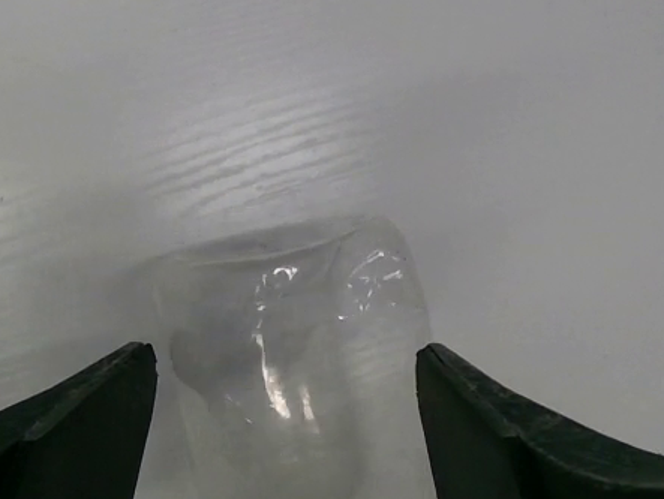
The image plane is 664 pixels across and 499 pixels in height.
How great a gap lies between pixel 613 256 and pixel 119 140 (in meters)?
0.20

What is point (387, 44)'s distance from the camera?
21.1 cm

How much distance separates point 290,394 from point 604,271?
5.67 inches

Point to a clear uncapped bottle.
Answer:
(293, 460)

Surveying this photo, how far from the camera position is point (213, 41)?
190 millimetres

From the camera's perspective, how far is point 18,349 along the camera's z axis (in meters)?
0.17

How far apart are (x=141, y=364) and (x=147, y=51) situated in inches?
3.94

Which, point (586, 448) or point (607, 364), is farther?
point (607, 364)

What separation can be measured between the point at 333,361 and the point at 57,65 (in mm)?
128

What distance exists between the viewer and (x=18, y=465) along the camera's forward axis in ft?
0.26

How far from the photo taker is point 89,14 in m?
0.18

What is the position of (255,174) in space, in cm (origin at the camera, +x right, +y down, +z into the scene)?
(-2.5, -2.5, 19.6)

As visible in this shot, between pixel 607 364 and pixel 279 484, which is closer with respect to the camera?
pixel 279 484

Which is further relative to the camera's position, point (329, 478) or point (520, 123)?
point (520, 123)

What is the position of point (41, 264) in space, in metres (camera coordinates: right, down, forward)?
(-0.088, 0.005, 0.174)

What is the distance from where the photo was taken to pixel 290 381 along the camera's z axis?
0.20 metres

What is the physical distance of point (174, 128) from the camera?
18.7cm

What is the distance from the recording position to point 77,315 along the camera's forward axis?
0.18 meters
